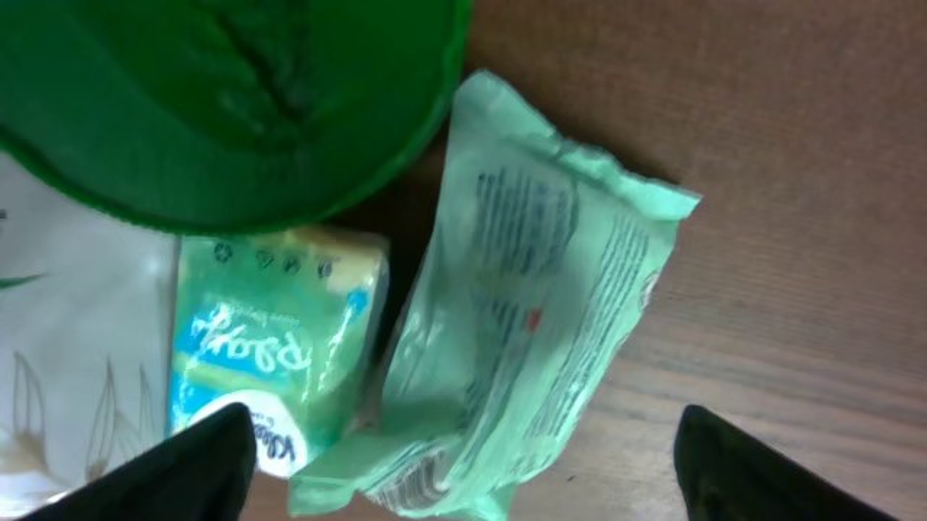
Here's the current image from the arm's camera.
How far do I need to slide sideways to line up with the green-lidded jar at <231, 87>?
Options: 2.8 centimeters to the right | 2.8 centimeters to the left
2.8 centimeters to the left
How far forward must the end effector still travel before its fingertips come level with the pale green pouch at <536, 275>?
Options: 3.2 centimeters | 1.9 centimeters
3.2 centimeters
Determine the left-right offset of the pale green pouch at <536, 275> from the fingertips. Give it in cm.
1.9 centimeters to the right
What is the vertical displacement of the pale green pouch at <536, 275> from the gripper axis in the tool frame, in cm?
1.9 centimeters up
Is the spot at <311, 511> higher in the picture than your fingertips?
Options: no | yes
no
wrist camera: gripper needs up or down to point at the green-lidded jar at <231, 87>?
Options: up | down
up
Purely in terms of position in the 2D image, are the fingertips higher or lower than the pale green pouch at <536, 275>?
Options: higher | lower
lower
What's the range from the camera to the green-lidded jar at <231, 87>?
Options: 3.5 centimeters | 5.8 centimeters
5.8 centimeters
